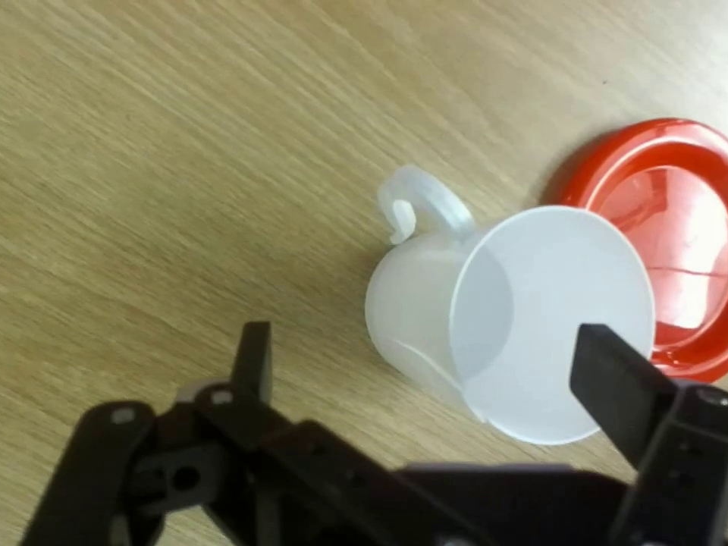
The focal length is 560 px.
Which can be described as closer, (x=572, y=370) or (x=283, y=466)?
(x=283, y=466)

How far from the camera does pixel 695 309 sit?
11.38 inches

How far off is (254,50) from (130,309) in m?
0.11

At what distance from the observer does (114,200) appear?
0.20 m

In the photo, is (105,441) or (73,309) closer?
(105,441)

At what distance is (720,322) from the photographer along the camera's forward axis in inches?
11.47

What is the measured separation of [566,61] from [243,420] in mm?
240

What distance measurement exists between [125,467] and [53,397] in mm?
132

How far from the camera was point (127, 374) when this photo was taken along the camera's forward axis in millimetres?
207

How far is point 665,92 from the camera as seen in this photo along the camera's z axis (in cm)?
28.9

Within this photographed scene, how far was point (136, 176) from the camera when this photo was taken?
0.680ft

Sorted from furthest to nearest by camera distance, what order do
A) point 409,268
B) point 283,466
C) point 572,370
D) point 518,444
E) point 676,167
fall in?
point 676,167
point 518,444
point 409,268
point 572,370
point 283,466

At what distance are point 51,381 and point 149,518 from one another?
118 millimetres

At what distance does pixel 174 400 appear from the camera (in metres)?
0.21

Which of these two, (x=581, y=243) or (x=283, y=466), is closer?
(x=283, y=466)

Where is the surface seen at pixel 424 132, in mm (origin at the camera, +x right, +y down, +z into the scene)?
(26, -62, 247)

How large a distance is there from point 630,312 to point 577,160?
0.371 feet

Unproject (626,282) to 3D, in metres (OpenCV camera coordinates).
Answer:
(0.082, 0.003, 0.182)

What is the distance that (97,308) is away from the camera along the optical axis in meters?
0.20

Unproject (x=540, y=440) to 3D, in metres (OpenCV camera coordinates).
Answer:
(0.051, 0.049, 0.167)

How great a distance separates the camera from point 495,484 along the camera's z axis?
9.5 centimetres

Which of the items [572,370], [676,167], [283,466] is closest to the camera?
[283,466]

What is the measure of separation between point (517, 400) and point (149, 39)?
7.35 inches
